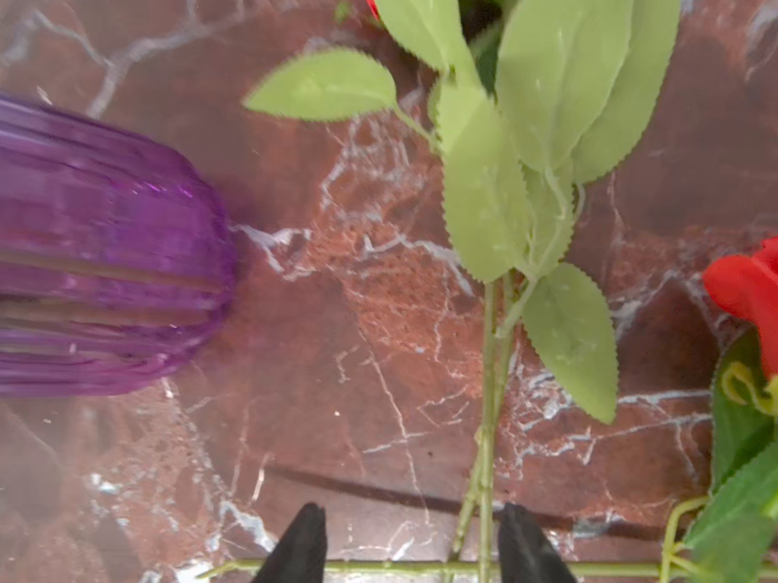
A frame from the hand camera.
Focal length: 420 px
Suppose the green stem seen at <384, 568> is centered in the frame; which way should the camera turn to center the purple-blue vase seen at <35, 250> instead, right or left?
left

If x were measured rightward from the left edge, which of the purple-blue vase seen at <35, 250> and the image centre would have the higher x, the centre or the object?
the centre

